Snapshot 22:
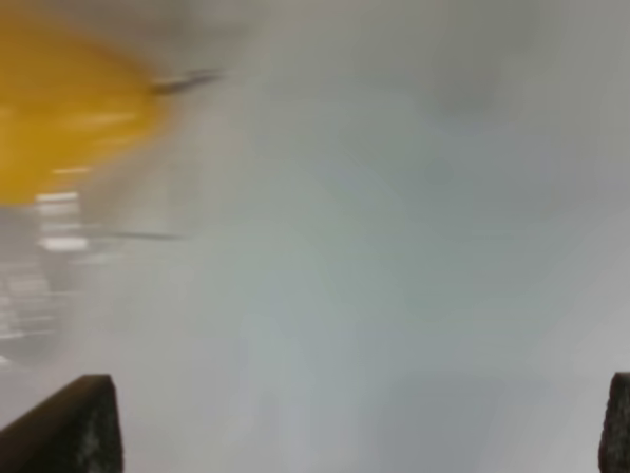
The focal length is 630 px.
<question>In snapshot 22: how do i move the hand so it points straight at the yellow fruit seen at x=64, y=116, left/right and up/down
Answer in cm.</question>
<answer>Left: 10.4 centimeters, up: 3.2 centimeters</answer>
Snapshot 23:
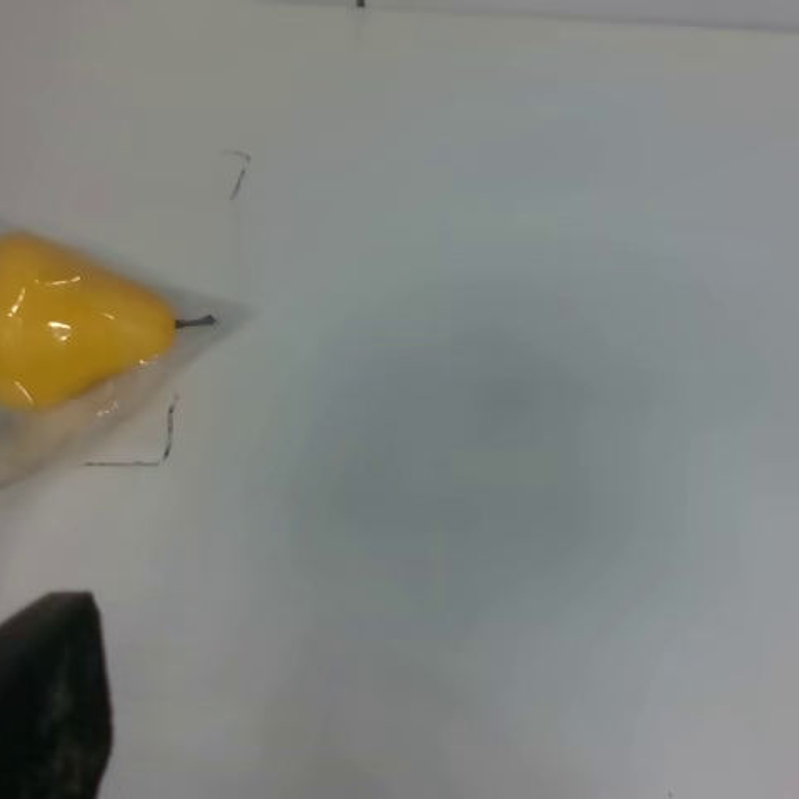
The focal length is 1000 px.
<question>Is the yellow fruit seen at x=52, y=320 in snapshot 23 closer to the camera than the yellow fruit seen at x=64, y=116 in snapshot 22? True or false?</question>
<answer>False</answer>
